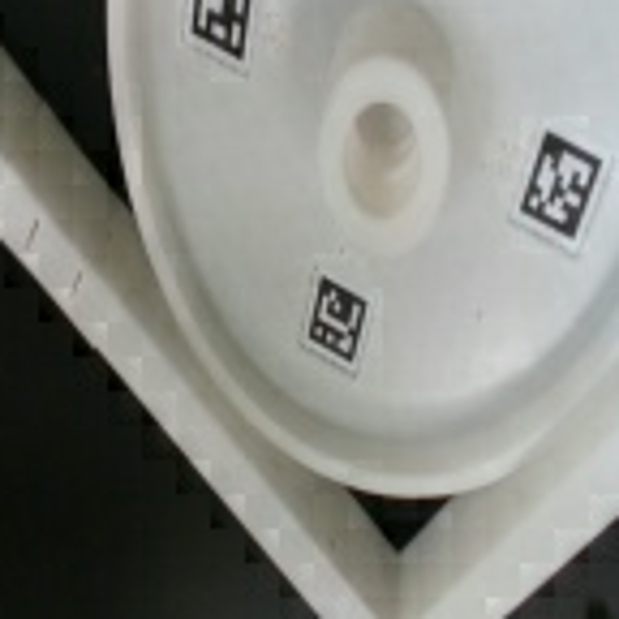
What's the range from the camera to the surface at (290, 346)?
Options: 12 inches | 6 inches
Answer:
12 inches
How far apart, point to point, are the surface at (195, 586) and the surface at (290, 346)?
Options: 2 inches | 23 inches | 5 inches | 10 inches
Answer:
5 inches
Check which of the surface at (135, 603) and the surface at (380, 19) is farther from the camera.
Options: the surface at (380, 19) | the surface at (135, 603)
Answer:
the surface at (135, 603)
